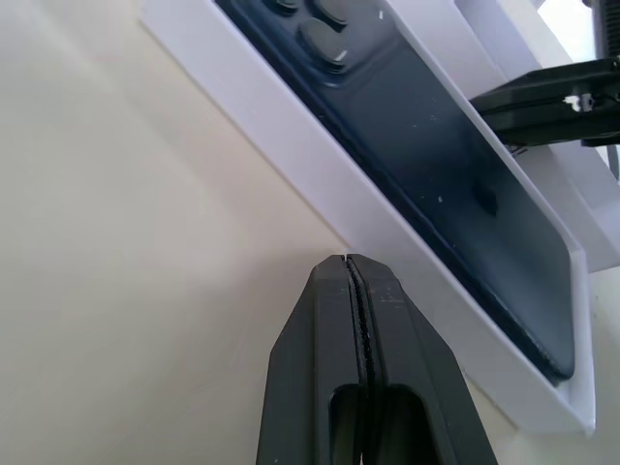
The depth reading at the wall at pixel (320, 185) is 4.0 in.
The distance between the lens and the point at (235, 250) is 3.8 in.
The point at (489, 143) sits 6.2 in from the camera.
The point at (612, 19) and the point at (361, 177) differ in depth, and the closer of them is the point at (361, 177).
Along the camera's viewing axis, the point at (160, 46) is 4.2 in out.
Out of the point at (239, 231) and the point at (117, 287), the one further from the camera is the point at (239, 231).
